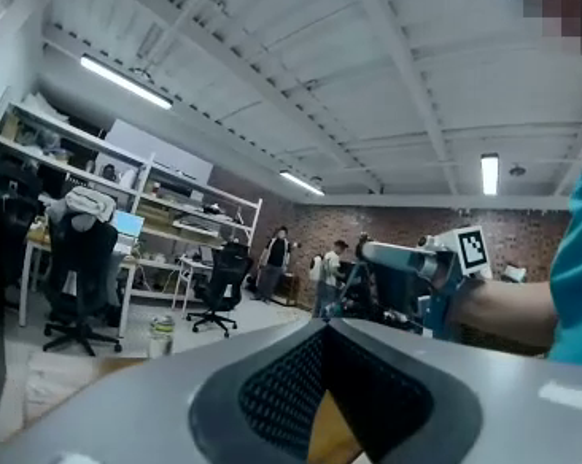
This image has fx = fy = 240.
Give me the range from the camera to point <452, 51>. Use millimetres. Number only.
1484
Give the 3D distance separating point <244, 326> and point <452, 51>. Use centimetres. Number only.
422.1
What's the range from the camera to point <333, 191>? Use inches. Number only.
236.6
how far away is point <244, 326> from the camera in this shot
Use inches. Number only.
139.5
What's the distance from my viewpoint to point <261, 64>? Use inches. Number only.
91.4
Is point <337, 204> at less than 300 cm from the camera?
Nope
